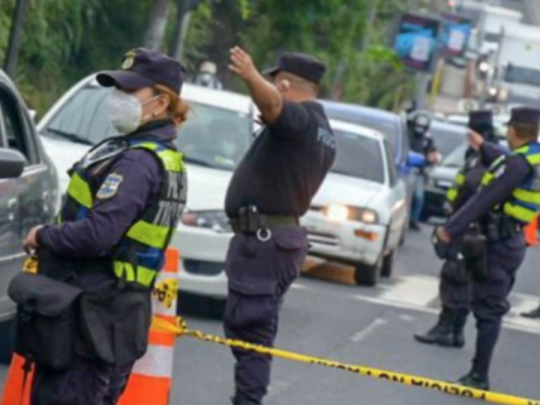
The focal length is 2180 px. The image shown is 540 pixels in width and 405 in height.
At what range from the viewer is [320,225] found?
66.9 feet

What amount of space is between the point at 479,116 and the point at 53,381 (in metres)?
9.76

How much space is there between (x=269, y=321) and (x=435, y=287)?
1215 centimetres

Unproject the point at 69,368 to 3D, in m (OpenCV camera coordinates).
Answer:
(-0.62, 0.51, 6.76)

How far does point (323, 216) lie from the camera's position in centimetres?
2045

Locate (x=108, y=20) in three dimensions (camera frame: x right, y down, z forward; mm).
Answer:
(-2465, -2785, 33405)

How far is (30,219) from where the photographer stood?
451 inches

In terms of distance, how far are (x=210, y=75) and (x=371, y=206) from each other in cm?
896

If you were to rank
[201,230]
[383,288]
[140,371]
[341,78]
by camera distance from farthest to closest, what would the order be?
[341,78] → [383,288] → [201,230] → [140,371]

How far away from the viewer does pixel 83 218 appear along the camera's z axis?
268 inches

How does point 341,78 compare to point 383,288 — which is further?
point 341,78

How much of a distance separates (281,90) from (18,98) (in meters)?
2.35

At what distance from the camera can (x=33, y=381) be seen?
22.5 feet

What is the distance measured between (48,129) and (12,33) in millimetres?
3586

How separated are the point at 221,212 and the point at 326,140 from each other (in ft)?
18.4

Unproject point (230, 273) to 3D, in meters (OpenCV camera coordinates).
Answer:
(-0.18, 0.32, 9.86)

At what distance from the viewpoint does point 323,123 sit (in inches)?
384

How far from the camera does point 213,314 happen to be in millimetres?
15755

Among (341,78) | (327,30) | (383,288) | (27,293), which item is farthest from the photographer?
(341,78)

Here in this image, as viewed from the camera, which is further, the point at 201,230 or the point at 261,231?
the point at 201,230

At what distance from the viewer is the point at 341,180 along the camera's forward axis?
2137cm

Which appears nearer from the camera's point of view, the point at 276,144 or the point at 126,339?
the point at 126,339

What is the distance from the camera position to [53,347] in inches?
264
